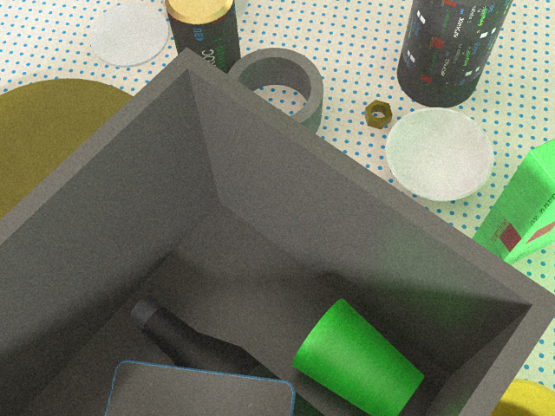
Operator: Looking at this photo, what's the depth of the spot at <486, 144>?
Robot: 640 mm
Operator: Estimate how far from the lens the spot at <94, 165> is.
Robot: 432 mm
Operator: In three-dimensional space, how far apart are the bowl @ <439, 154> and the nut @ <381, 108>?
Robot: 79 mm
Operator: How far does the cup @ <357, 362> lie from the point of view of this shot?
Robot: 514 mm
